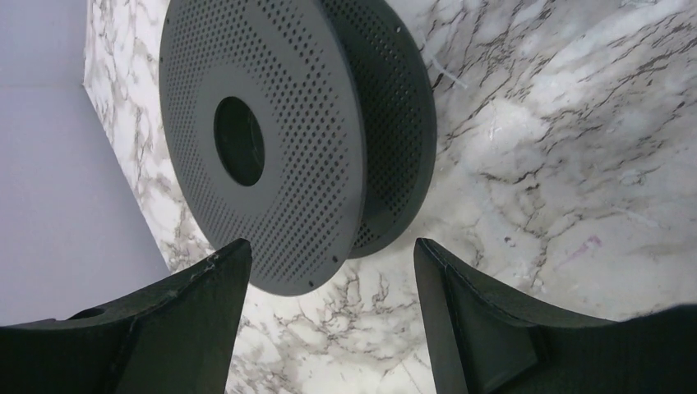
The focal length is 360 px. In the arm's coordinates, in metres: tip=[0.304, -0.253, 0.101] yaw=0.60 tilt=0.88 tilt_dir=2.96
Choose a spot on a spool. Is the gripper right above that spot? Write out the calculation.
Spool: at (264, 139)
Going straight down, the gripper lands at: (432, 200)
Error right in the picture ~ -0.069 m
Error up in the picture ~ 0.037 m
Picture right, in the arm's axes = (cos(yaw), sin(yaw)) = (cos(0.60), sin(0.60)) = (0.825, 0.565)
Picture up, in the arm's axes = (-sin(yaw), cos(yaw)) = (-0.565, 0.825)
Move = error right * picture right + error up * picture up = -0.069 * (0.825, 0.565) + 0.037 * (-0.565, 0.825) = (-0.078, -0.008) m
Goal = tip + move = (0.304, -0.253) + (-0.078, -0.008) = (0.226, -0.261) m
Length of the move = sqrt((-0.078)**2 + (-0.008)**2) = 0.078 m
Lined up (within 0.02 m)? 0.078 >= 0.02, so no
